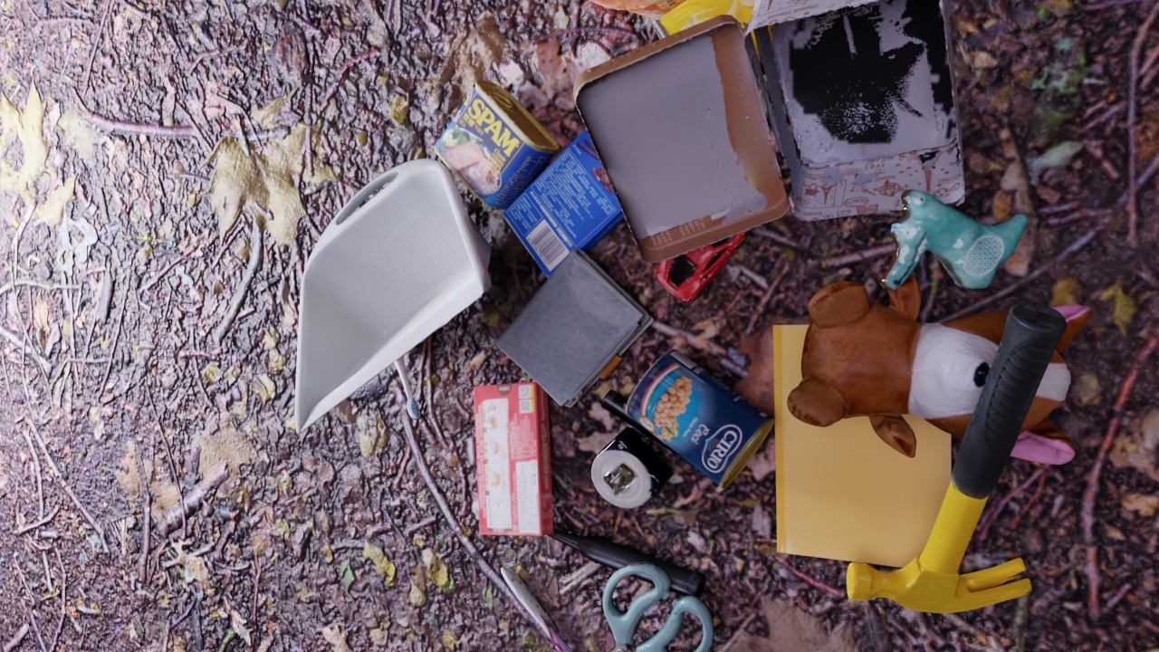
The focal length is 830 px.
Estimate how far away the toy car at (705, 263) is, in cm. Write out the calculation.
Endpoints: (653, 273), (745, 238)
Actual span ≈ 8.8 cm
Span in pixels = √((745 − 653)² + (273 − 238)²) = 98 px
Distance = focal length × actual span / span in pixels = 830 × 8.8 / 98 = 74.5 cm
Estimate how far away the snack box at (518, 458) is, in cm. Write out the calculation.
Endpoints: (510, 383), (515, 535)
Actual span ≈ 15.4 cm
Span in pixels = √((515 − 510)² + (535 − 383)²) = 152 px
Distance = focal length × actual span / span in pixels = 830 × 15.4 / 152 = 84.1 cm
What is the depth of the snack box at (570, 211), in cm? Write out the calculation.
Endpoints: (518, 238), (607, 174)
Actual span ≈ 10.5 cm
Span in pixels = √((607 − 518)² + (238 − 174)²) = 110 px
Distance = focal length × actual span / span in pixels = 830 × 10.5 / 110 = 79.2 cm
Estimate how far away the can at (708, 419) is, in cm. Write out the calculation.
Endpoints: (641, 377), (751, 457)
Actual span ≈ 12.0 cm
Span in pixels = √((751 − 641)² + (457 − 377)²) = 136 px
Distance = focal length × actual span / span in pixels = 830 × 12.0 / 136 = 73.2 cm
